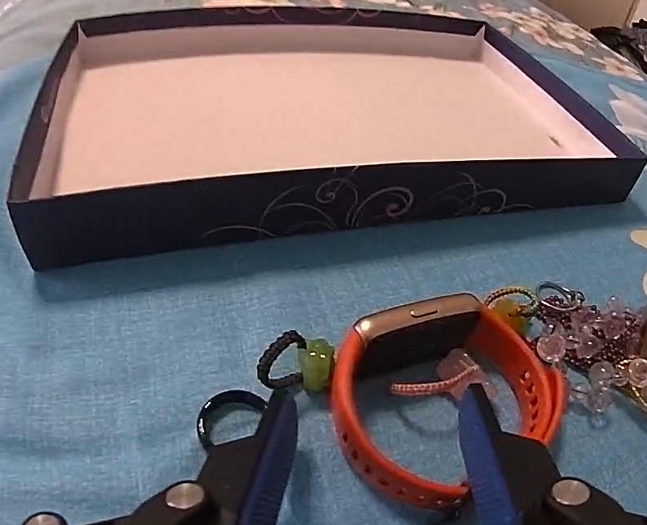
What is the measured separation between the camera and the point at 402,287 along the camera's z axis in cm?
18.1

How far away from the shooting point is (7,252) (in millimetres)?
165

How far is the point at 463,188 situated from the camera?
0.20m

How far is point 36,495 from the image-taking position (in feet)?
0.36

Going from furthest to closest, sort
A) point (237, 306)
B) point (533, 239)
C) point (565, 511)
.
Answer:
1. point (533, 239)
2. point (237, 306)
3. point (565, 511)

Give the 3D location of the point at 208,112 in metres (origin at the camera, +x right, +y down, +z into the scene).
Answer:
(-0.061, -0.077, 0.247)

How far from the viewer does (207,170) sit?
214 mm

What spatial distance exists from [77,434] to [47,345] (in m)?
0.03

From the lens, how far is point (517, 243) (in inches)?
8.14

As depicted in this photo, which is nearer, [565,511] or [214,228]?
[565,511]

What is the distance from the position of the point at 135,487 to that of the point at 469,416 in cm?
8.9

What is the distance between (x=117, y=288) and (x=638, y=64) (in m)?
1.74

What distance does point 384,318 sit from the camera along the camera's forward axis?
138 mm

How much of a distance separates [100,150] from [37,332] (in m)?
0.10

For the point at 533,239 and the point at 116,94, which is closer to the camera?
the point at 533,239

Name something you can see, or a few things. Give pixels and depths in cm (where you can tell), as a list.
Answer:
- orange watch band [352, 440]
- empty dark blue box [332, 213]: 18.8 cm
- green bead charm [316, 363]: 14.0 cm
- black ring [227, 412]

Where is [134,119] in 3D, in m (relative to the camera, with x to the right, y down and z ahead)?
(-0.098, -0.073, 0.237)

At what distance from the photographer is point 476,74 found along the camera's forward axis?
33.4 cm
